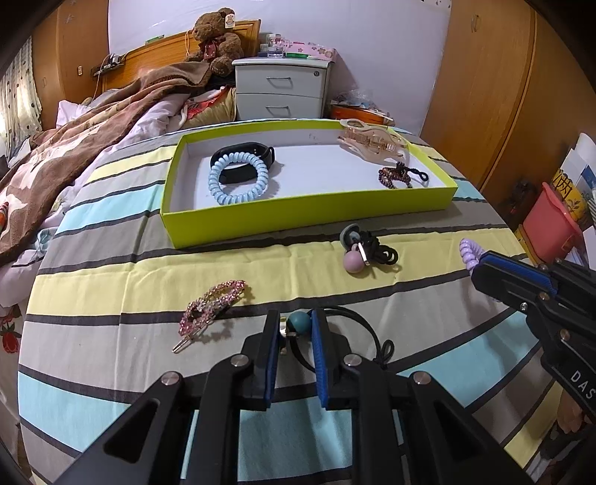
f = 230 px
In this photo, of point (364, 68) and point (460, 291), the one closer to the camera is point (460, 291).
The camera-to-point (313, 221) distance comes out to 17.3 centimetres.
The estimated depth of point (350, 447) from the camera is 8.6 centimetres.
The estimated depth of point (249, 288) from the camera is 14.3 centimetres.
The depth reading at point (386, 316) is 13.6 centimetres.
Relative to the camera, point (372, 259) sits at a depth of 15.4 centimetres.
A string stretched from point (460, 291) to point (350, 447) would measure 14.3 centimetres.
